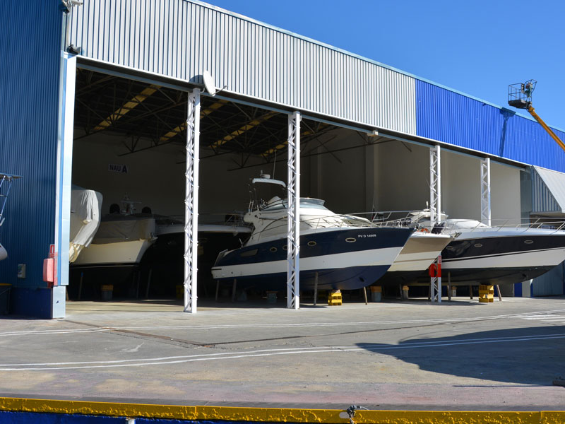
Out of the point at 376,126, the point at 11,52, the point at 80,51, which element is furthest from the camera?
the point at 376,126

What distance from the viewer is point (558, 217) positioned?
983 inches

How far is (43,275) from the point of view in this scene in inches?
522

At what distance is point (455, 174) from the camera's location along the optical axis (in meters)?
25.3

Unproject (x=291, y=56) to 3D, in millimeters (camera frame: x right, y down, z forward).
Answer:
(270, -4637, 17608)

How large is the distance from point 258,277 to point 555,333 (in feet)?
37.2

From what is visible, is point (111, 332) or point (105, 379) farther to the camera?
point (111, 332)

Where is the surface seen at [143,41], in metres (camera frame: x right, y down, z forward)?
(-3.42, -4.20, 14.78)

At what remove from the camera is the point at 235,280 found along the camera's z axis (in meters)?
21.2

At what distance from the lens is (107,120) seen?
78.1ft

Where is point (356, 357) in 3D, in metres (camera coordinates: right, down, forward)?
(0.96, 1.88, 7.59)

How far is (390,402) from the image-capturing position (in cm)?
441

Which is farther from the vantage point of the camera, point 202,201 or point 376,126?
point 202,201

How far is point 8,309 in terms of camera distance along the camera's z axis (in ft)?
49.0

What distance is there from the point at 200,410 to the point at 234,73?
1389cm

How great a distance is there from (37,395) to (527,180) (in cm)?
2408

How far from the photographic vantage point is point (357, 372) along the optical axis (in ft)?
21.1

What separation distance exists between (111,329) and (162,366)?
463 centimetres

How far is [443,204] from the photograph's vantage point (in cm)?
2555

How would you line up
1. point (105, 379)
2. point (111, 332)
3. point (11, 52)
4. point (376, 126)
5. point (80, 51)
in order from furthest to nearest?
point (376, 126)
point (11, 52)
point (80, 51)
point (111, 332)
point (105, 379)

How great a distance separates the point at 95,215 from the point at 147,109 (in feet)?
22.5

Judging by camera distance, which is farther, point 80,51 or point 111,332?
point 80,51

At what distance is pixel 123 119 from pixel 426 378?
2076 cm
